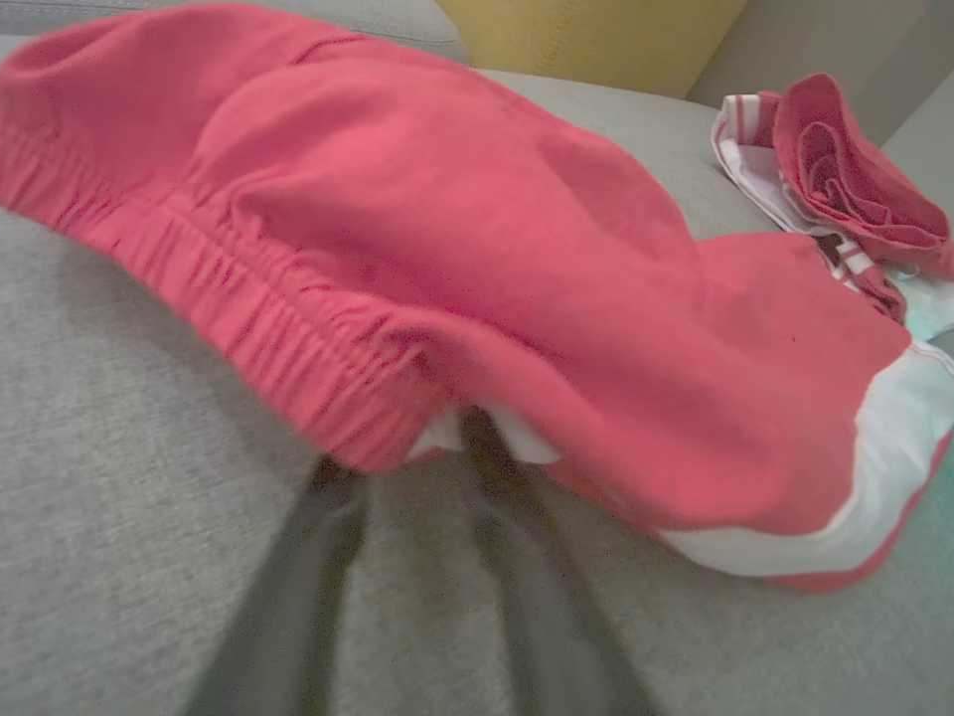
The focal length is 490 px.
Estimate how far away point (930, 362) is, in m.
0.196
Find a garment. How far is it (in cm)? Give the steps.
Pixel: (799, 160)
Opposite edges: (753, 95), (947, 329)
Size in pixels = sqrt((947 - 753)^2 + (329 - 95)^2) = 304 px
Actual size: about 18.0 cm
Depth = focal length * actual size / size in pixels = 490 * 18.0 / 304 = 29.0 cm
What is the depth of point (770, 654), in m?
0.125
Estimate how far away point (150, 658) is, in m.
0.086
